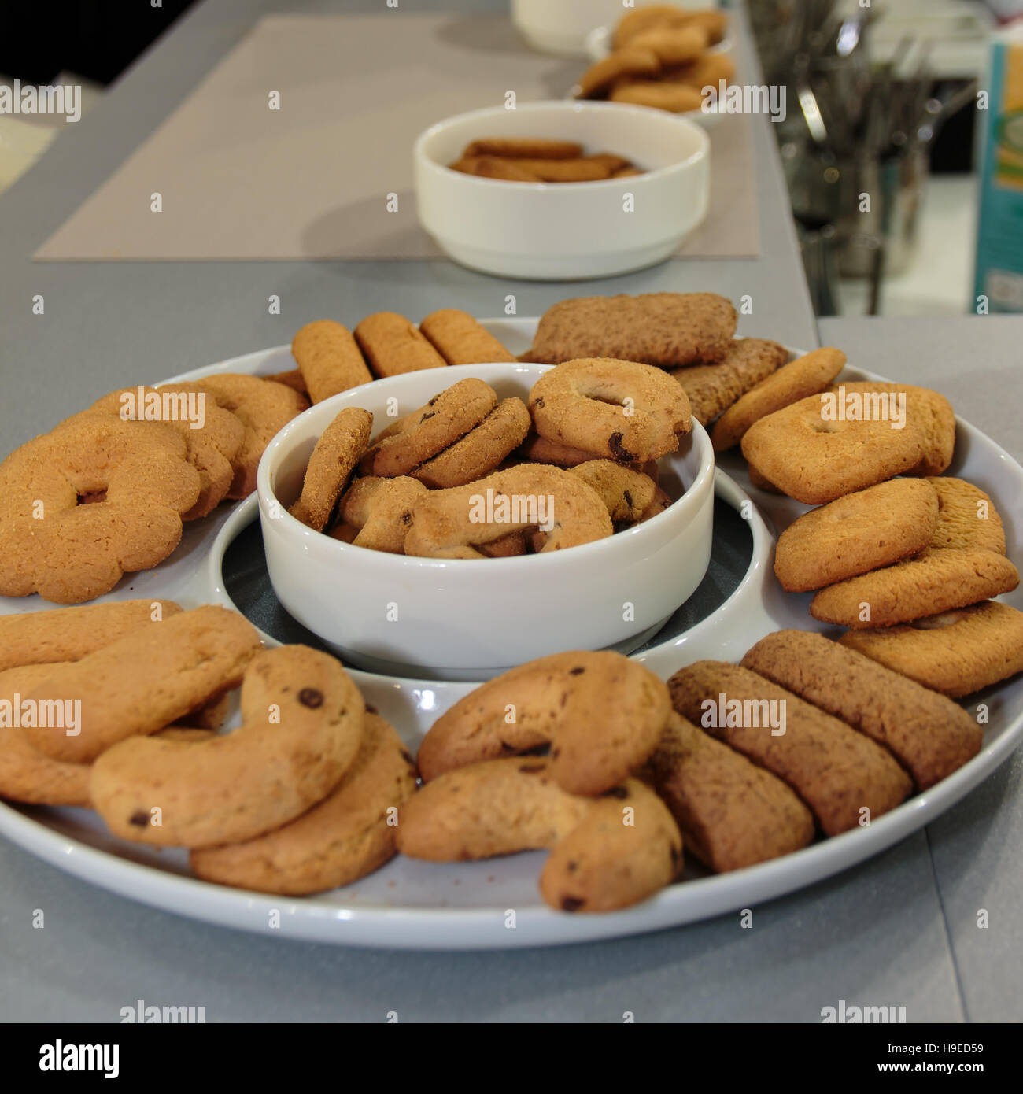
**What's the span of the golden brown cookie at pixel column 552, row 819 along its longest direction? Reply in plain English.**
Lengthwise, the golden brown cookie at pixel column 552, row 819 comes in at around 0.064 m.

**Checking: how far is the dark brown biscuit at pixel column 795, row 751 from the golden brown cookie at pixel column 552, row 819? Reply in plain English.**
The distance from the dark brown biscuit at pixel column 795, row 751 to the golden brown cookie at pixel column 552, row 819 is 0.063 m.

